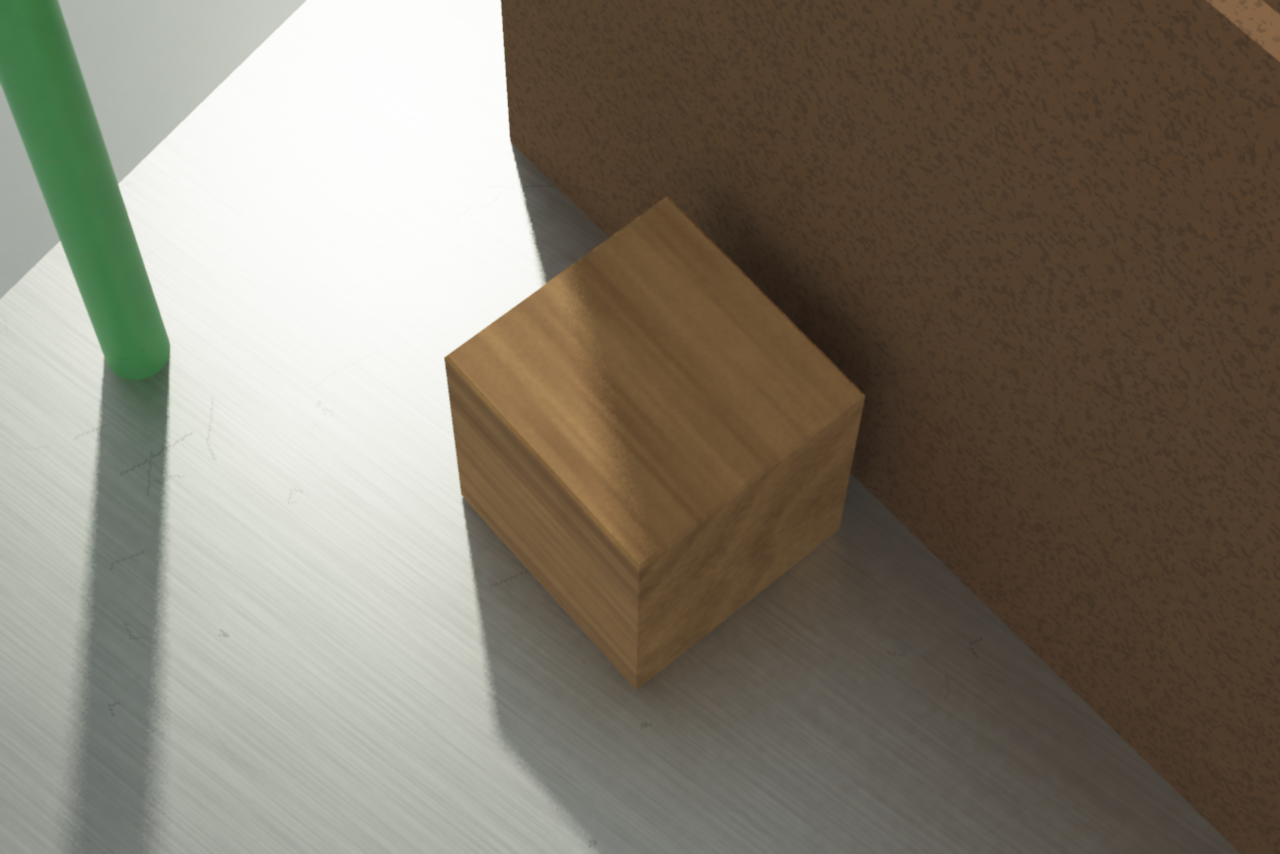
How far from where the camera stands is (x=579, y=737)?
0.412 meters

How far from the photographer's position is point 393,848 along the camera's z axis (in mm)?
404

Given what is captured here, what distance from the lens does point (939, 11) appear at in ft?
1.033

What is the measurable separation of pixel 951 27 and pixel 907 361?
0.082 metres

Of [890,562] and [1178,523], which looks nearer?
[1178,523]

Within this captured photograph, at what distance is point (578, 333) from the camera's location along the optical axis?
388mm

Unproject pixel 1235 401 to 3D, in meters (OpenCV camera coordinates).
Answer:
(0.074, -0.003, 0.318)

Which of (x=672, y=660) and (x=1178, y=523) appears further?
(x=672, y=660)

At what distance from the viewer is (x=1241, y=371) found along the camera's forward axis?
1.024 ft

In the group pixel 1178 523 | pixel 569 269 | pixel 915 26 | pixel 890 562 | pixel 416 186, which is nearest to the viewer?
pixel 915 26

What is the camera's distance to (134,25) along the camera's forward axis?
47.4 cm

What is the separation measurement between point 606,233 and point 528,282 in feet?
0.055

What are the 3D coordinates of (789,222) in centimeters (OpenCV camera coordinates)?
(2.3, -3.1, 38.9)

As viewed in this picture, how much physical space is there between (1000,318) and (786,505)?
5.8 cm

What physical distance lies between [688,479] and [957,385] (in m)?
0.042

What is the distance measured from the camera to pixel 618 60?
0.402 m

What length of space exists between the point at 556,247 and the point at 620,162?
0.100ft

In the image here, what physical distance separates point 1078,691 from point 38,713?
168mm

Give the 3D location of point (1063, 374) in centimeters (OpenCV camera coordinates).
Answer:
(5.8, -0.7, 35.0)

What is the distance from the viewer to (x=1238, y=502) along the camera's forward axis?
333 mm

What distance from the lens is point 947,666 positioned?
418 mm

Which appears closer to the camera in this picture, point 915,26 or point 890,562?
point 915,26

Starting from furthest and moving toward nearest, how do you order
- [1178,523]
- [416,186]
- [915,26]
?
[416,186], [1178,523], [915,26]
